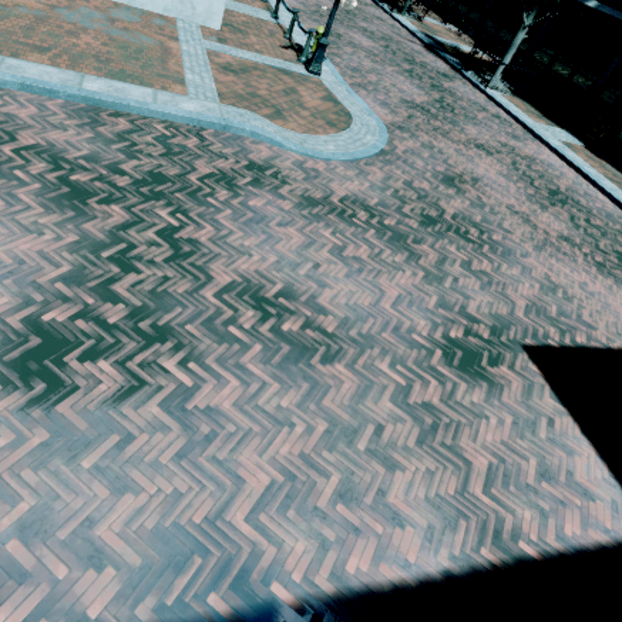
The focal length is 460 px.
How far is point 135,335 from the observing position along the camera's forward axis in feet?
15.0

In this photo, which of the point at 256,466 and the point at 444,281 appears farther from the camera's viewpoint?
the point at 444,281

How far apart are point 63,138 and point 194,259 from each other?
9.89ft

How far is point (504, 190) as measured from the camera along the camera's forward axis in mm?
11126

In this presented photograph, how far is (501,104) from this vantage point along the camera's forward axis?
16.9m

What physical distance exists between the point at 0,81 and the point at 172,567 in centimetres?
750

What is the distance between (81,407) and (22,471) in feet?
2.14

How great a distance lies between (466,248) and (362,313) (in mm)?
3324

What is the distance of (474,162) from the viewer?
463 inches

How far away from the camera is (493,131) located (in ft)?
47.3

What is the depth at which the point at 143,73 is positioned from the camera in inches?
336

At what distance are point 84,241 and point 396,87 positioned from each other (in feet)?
40.6

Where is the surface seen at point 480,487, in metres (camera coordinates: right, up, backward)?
(1.69, -1.77, -4.89)

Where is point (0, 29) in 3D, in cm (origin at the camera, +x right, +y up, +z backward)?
(-581, 528, -777)

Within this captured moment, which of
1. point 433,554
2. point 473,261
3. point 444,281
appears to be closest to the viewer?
point 433,554

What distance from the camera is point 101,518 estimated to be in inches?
134

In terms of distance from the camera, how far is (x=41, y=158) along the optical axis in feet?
19.3

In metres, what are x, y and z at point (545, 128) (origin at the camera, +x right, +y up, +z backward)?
(8.28, 6.52, -16.42)

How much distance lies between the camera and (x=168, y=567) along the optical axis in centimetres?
337

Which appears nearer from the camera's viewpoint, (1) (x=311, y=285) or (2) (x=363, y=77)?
(1) (x=311, y=285)

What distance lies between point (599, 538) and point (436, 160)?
8424mm

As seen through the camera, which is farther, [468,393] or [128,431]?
[468,393]

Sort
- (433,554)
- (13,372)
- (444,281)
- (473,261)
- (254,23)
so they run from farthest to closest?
(254,23), (473,261), (444,281), (433,554), (13,372)
